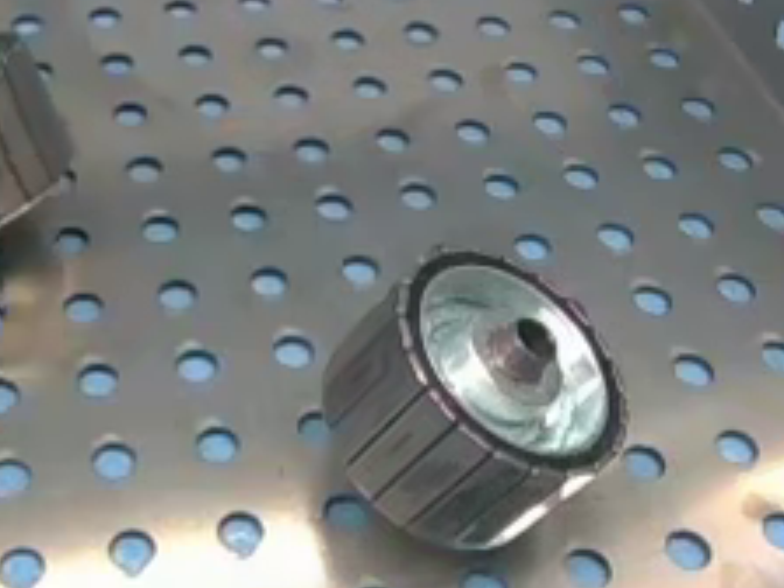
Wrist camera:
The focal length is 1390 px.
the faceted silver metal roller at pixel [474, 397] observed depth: 197 mm
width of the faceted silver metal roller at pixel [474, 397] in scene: 43 mm
